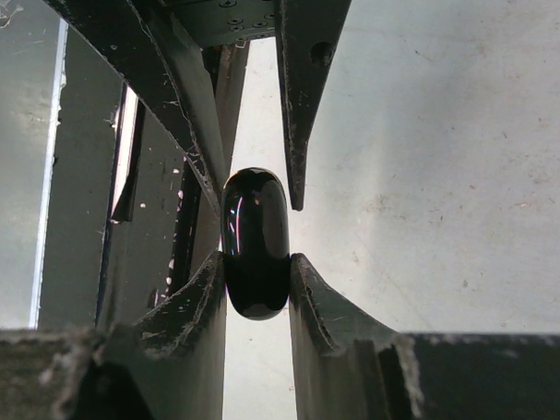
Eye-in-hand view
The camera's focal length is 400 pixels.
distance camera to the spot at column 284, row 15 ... 4.3 inches
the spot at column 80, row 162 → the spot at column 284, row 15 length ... 10.2 inches
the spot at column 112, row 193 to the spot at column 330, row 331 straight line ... 10.8 inches
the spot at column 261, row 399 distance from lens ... 11.4 inches
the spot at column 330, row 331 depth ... 3.0 inches
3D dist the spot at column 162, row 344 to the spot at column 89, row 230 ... 10.9 inches
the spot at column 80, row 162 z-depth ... 12.3 inches
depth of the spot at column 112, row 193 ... 12.1 inches
